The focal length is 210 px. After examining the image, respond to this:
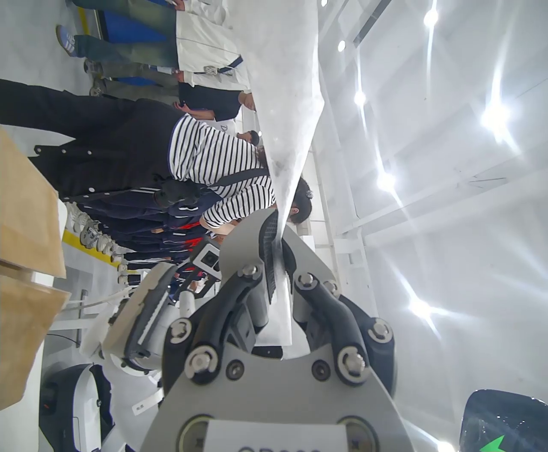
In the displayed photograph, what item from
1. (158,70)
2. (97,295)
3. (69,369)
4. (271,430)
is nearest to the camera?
(271,430)

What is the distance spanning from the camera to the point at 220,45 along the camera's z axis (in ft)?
4.71

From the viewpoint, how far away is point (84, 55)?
4.296 ft

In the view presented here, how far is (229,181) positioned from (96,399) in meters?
1.67

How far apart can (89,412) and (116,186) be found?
4.803 ft

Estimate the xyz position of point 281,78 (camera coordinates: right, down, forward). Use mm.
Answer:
(1, -69, 93)

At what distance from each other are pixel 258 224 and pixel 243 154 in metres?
0.75

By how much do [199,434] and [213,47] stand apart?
78.10 inches

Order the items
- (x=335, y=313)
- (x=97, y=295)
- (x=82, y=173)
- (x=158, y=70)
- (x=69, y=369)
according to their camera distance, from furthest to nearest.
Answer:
1. (x=97, y=295)
2. (x=158, y=70)
3. (x=69, y=369)
4. (x=82, y=173)
5. (x=335, y=313)

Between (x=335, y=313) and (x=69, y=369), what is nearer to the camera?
(x=335, y=313)

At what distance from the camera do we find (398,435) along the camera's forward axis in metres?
0.04

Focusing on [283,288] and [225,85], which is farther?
[225,85]

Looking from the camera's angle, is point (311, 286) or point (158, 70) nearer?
point (311, 286)

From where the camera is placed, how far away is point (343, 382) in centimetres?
5.6

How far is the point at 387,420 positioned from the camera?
48 millimetres

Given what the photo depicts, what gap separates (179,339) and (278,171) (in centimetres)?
8.4

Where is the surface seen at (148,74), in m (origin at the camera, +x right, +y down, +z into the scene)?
(-1.046, -1.219, 1.555)

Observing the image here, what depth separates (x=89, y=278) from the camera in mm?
1887

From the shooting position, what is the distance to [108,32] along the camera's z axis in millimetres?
1545

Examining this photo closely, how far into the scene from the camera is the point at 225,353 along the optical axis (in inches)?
2.48

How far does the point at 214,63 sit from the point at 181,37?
0.907ft

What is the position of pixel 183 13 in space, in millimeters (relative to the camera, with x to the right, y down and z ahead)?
(-651, -1453, 1279)

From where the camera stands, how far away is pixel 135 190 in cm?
74.8
